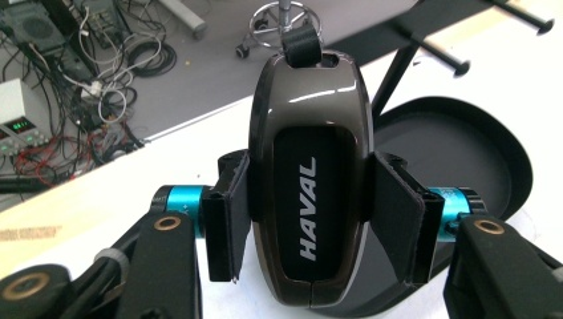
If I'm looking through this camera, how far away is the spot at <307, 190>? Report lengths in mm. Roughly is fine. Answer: About 87 millimetres
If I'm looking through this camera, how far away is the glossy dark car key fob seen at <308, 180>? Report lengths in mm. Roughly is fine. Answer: About 86 millimetres
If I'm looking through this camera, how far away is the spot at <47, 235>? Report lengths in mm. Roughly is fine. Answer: About 299 millimetres
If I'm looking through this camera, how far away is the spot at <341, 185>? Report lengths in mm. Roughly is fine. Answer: About 86 millimetres
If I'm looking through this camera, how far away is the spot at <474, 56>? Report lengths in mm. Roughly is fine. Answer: About 409 millimetres
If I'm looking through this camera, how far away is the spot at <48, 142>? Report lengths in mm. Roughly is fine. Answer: About 1093 millimetres
